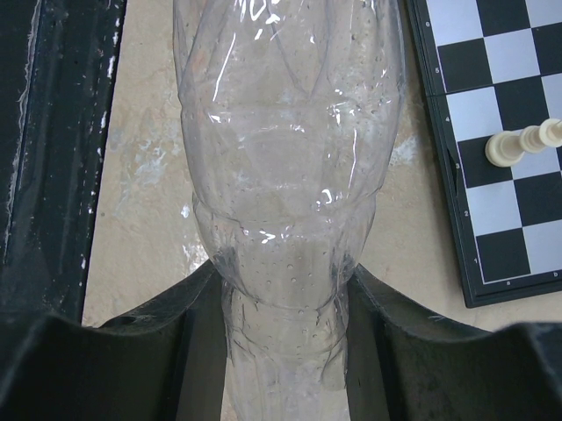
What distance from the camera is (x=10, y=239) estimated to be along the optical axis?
10.55 inches

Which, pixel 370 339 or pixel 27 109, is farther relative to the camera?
pixel 27 109

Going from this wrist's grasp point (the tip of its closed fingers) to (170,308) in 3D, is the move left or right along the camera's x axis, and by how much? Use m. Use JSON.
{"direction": "left", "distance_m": 0.027}

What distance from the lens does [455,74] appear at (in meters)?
0.253

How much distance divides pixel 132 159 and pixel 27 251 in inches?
4.31

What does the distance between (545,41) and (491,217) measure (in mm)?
136

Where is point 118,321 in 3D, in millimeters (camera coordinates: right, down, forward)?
(-37, 23, 76)

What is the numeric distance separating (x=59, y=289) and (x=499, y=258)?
33.7cm

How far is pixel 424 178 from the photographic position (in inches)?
10.72

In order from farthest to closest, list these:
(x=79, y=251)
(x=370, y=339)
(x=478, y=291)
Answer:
(x=79, y=251) → (x=478, y=291) → (x=370, y=339)

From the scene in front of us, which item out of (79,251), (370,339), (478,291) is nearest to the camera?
(370,339)

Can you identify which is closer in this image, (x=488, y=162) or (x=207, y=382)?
(x=207, y=382)

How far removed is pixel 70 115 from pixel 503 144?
12.80 inches

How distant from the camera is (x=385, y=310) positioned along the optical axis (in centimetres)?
8.2

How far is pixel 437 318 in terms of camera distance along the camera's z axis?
0.254ft

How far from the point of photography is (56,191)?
27.1cm

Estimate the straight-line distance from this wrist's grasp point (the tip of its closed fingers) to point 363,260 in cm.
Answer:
13.8

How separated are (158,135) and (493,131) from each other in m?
0.255

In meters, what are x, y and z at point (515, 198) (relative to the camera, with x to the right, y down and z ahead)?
(0.167, -0.013, 0.251)

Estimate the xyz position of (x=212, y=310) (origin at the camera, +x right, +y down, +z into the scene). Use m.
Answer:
(-0.022, 0.027, 0.098)

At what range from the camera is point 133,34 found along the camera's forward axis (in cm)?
27.6

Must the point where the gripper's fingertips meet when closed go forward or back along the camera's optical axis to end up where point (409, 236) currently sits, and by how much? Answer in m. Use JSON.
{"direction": "forward", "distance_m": 0.123}

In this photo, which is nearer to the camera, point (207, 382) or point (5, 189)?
point (207, 382)

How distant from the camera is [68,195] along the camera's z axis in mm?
271

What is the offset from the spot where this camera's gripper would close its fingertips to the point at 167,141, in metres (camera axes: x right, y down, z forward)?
(-0.095, -0.077, 0.126)

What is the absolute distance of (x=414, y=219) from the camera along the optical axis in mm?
272

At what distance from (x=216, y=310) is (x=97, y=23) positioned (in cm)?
28.1
